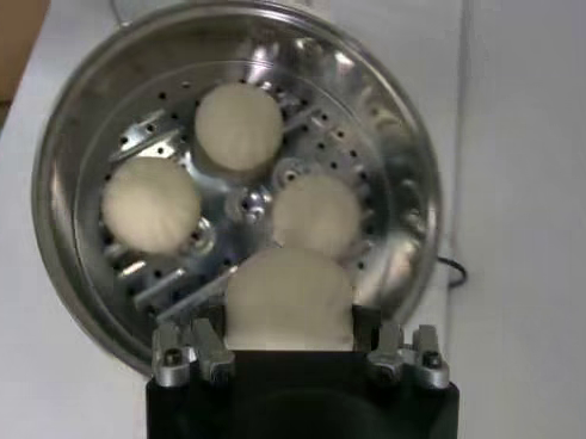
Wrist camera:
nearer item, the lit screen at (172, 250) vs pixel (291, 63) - Not in view
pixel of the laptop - No laptop in this image
front-most of pixel (392, 245), pixel (350, 335) - Pixel (350, 335)
